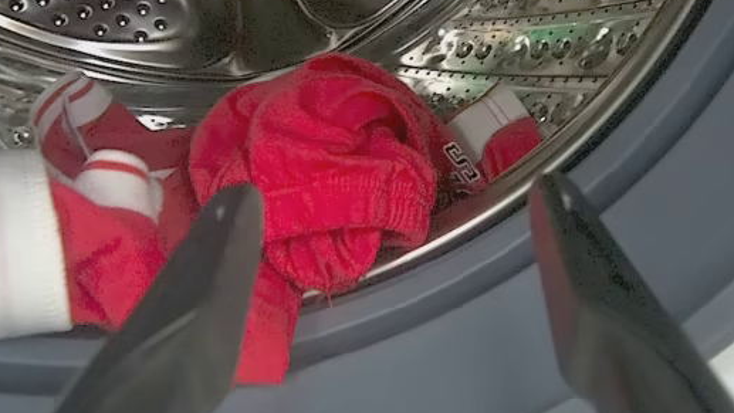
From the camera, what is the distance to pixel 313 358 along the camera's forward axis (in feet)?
0.799

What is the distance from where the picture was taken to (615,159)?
22.2 centimetres

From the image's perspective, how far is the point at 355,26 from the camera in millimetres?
479

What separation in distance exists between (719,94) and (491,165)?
0.102 m

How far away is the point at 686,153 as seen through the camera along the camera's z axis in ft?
0.646

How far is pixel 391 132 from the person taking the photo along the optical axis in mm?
254

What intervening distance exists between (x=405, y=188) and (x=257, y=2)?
259 mm

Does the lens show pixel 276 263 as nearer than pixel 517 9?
Yes

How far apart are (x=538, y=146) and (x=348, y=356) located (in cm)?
10.0

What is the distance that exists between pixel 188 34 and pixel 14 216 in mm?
277

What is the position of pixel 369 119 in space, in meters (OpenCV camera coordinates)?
(0.001, -0.031, 0.253)

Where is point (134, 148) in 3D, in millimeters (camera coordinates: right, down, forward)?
(-86, -22, 266)

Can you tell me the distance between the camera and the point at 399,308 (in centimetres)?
24.9

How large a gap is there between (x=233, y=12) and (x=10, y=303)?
29.6 cm

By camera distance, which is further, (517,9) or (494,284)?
(517,9)

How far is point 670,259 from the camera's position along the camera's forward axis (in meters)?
0.200

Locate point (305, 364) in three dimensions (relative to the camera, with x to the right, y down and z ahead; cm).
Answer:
(-1.9, 5.0, 24.2)

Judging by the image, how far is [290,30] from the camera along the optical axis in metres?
0.474

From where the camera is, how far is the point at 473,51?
0.429 metres

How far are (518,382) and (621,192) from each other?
6.6cm
